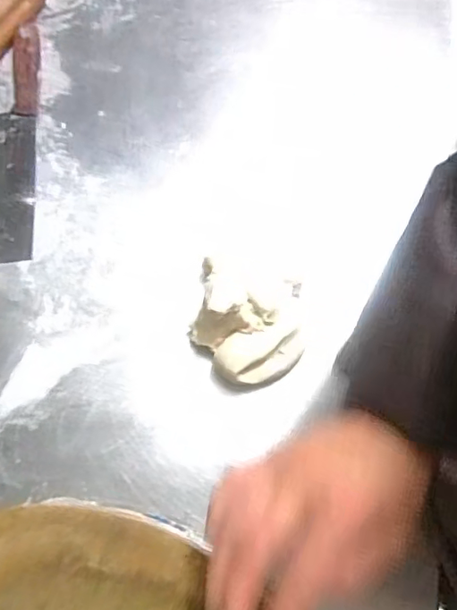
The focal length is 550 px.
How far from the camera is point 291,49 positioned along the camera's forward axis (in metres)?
0.676

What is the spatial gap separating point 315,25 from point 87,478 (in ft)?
1.934

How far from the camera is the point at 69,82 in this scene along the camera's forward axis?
64.8 cm

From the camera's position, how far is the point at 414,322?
347 mm

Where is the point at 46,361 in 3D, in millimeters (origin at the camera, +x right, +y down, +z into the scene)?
(-178, 55, 534)

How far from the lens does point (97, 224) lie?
23.07 inches

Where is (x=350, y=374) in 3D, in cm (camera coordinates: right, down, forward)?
(7.8, 4.4, 35.7)

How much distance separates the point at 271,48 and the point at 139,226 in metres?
0.288

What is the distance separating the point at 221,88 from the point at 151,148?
0.118 meters

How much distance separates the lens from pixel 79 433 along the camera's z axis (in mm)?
511

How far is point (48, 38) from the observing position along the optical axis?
2.200 ft

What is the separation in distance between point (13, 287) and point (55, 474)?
192 mm

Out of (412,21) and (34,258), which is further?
(412,21)

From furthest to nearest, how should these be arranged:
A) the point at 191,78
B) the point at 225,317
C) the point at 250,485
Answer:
the point at 191,78 > the point at 225,317 > the point at 250,485

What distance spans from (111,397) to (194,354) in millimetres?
89

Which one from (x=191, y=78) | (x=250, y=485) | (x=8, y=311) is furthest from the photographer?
(x=191, y=78)

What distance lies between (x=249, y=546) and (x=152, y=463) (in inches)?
8.25

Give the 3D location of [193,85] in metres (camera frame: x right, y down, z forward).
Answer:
(-0.042, -0.262, 0.650)

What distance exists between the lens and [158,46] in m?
0.667

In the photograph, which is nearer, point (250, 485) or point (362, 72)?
point (250, 485)

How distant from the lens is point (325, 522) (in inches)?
12.05

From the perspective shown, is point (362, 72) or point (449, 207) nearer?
point (449, 207)

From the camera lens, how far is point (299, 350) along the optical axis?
51.5 cm
